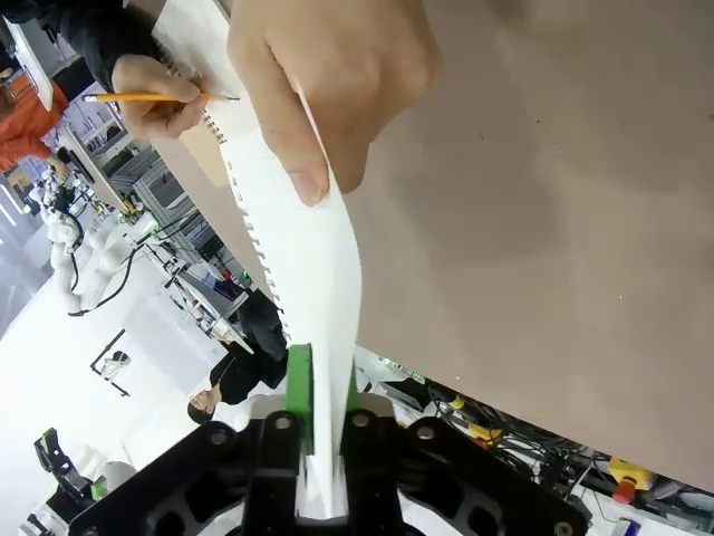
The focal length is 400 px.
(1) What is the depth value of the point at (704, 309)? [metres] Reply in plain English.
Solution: Approximately 0.171 m.
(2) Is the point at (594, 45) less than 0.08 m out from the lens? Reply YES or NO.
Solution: NO
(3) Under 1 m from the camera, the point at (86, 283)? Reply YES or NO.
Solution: NO
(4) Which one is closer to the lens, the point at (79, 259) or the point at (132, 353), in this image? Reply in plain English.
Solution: The closer one is the point at (79, 259).
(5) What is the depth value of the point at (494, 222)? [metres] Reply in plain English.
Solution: I'd estimate 0.253 m.
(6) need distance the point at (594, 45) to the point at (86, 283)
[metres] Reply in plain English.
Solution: Roughly 2.397 m in a straight line.
